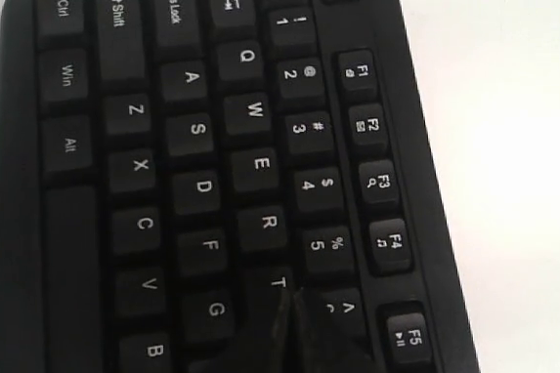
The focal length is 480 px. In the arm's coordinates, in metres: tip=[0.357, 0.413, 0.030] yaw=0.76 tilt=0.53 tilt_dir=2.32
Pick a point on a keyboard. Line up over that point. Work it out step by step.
Keyboard: pixel (199, 155)
Spot straight below the gripper: (287, 342)
Offset right in the picture: about -0.028 m
Offset up in the picture: about 0.057 m
Picture right, in the arm's axes = (cos(yaw), sin(yaw)) = (cos(0.76), sin(0.76)) = (0.725, 0.689)
Picture up, in the arm's axes = (-sin(yaw), cos(yaw)) = (-0.689, 0.725)
Move = offset right * picture right + offset up * picture up = -0.028 * (0.725, 0.689) + 0.057 * (-0.689, 0.725) = (-0.060, 0.022) m
New position = tip + move = (0.357, 0.413) + (-0.060, 0.022) = (0.297, 0.435) m
Length of the move = sqrt((-0.060)^2 + 0.022^2) = 0.064 m
Already lined up (within 0.02 m)? 0.064 >= 0.02, so no
